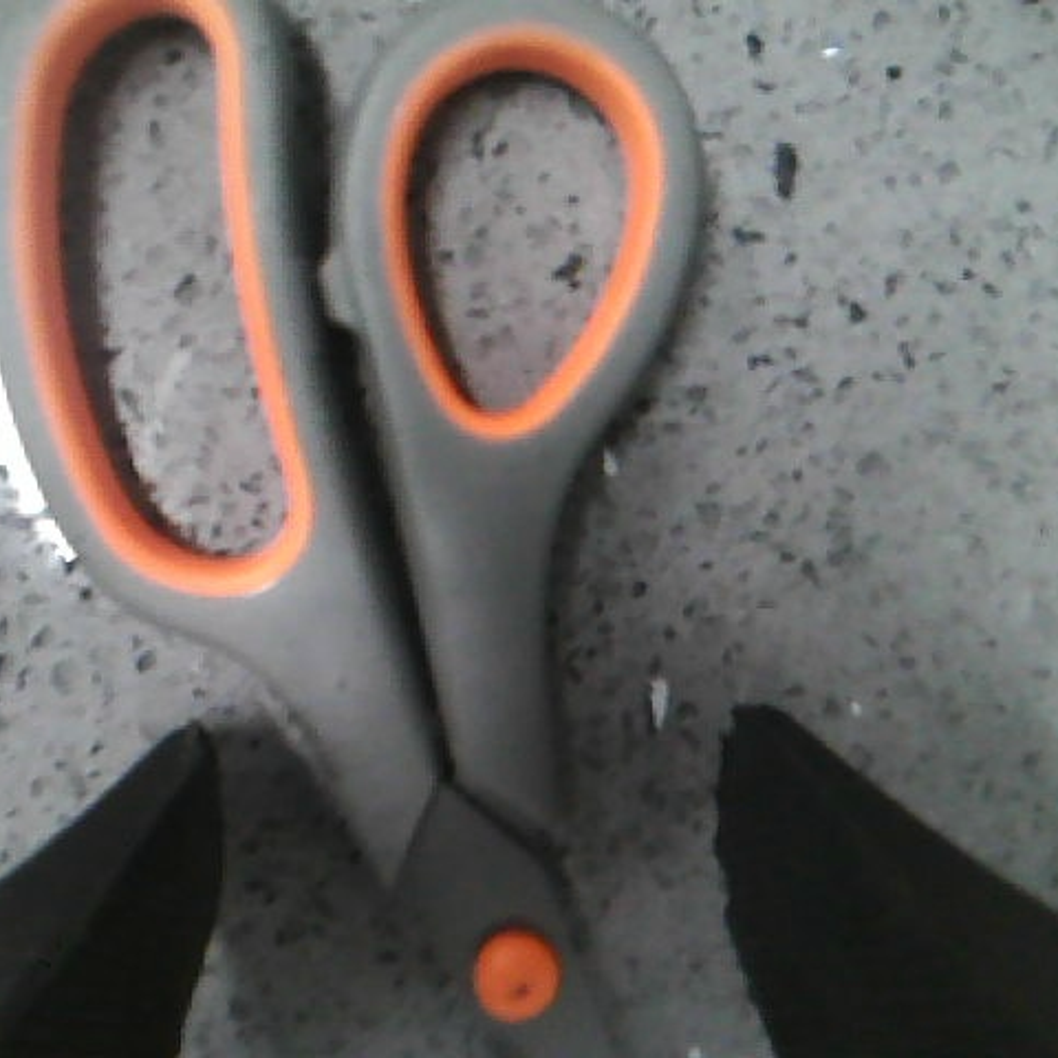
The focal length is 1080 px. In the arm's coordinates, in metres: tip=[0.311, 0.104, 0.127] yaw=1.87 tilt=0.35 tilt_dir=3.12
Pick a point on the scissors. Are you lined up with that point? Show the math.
Scissors: at (422, 704)
Where the gripper would land: (481, 782)
Offset right in the image ~ -0.007 m
Offset up in the image ~ 0.009 m
Image right, in the arm's axes = (cos(yaw), sin(yaw)) = (cos(1.87), sin(1.87)) = (-0.295, 0.956)
Image up, in the arm's axes = (-sin(yaw), cos(yaw)) = (-0.956, -0.295)
Move = offset right * image right + offset up * image up = -0.007 * (-0.295, 0.956) + 0.009 * (-0.956, -0.295) = (-0.007, -0.009) m
Target = tip + move = (0.311, 0.104) + (-0.007, -0.009) = (0.304, 0.095) m
Length of the move = sqrt((-0.007)**2 + (-0.009)**2) = 0.011 m
Lined up (within 0.02 m)? 0.011 < 0.02, so yes
